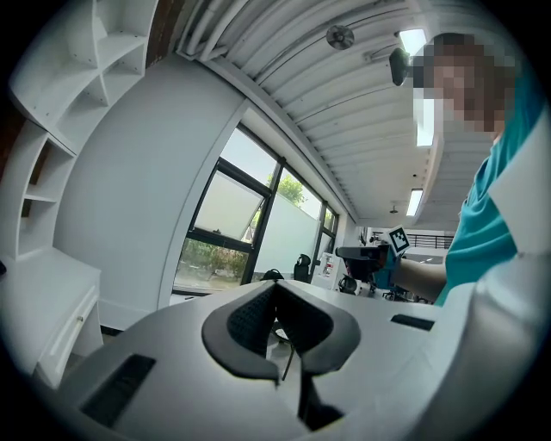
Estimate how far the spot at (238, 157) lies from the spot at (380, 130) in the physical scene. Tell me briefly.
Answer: Roughly 1.98 m in a straight line.
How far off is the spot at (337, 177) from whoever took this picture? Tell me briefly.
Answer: 2.61 m, roughly.
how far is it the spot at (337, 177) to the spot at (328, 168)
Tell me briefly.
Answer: roughly 0.40 m
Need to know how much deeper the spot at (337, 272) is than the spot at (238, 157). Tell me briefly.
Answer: Approximately 1.60 m.
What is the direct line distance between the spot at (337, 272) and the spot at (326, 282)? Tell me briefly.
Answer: Looks like 1.29 m.
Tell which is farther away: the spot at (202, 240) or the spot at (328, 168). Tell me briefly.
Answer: The spot at (328, 168) is more distant.
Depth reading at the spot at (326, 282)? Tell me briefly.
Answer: Roughly 2.17 m.
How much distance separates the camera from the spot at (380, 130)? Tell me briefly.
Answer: Around 1.27 m.
